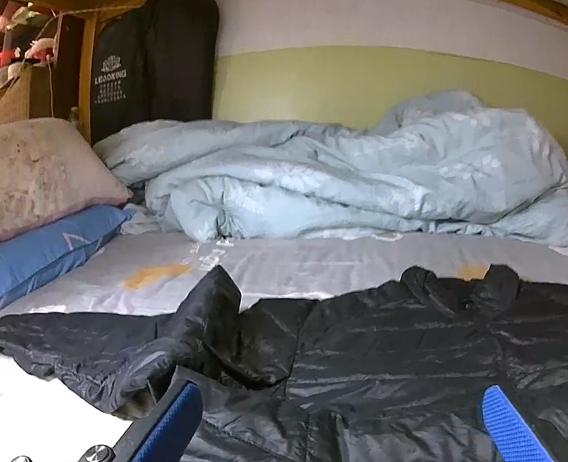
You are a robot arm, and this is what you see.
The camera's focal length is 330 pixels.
depth of the black quilted puffer jacket at pixel (396, 385)
In mm, please. Reply in plain English. Answer: Around 232 mm.
How far is the crumpled light blue duvet at pixel (342, 178) from me, looking through this camera in mm? Reply in plain English. Answer: I'd say 687 mm.
Depth reading at the grey bed sheet at pixel (315, 261) in mm? Reply in plain English. Answer: About 591 mm.
Which is farther from the spot the photo was taken from, point (243, 61) or point (414, 216)? Reply in plain English. Answer: I'd go with point (243, 61).
Depth to point (72, 370), please. In mm, please. Reply in plain English. Answer: I'd estimate 265 mm.
What's the z-distance of point (506, 119) from the camera in mm? Reply in plain English. Answer: Around 635 mm.
